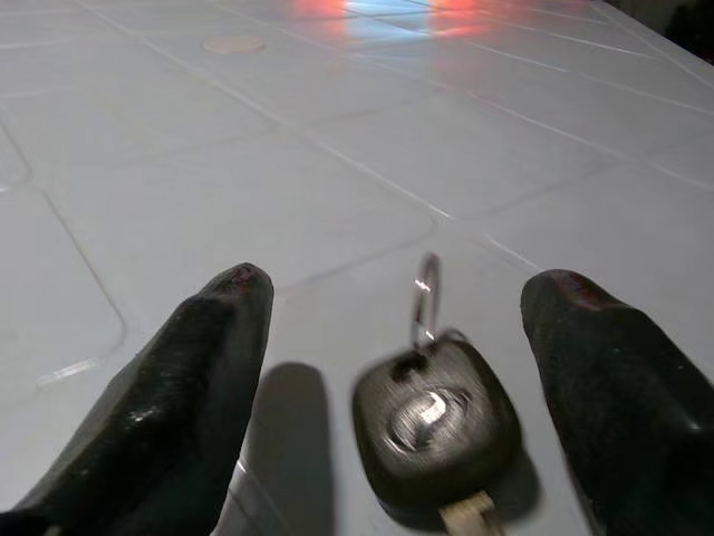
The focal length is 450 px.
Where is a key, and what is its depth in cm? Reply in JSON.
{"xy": [437, 427], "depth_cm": 9.1}
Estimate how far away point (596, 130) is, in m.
0.254
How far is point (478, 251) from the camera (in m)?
0.161
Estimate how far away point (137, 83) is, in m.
0.278
